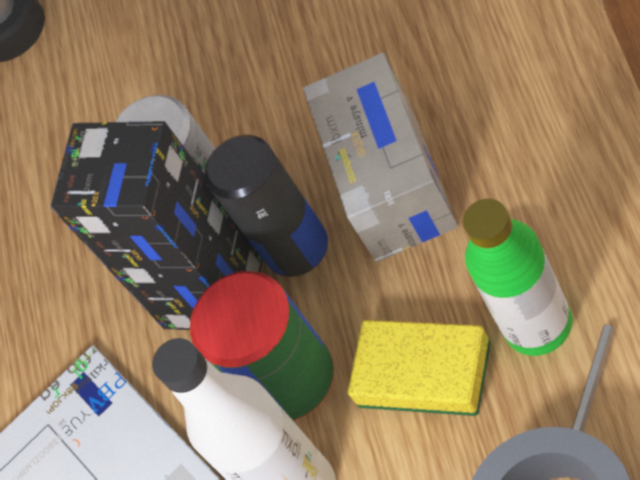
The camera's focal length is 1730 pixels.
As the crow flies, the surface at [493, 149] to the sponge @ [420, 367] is 20 centimeters.
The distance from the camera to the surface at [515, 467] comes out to 116 centimeters.
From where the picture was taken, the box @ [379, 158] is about 128 centimeters away.
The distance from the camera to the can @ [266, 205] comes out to 125 centimeters.
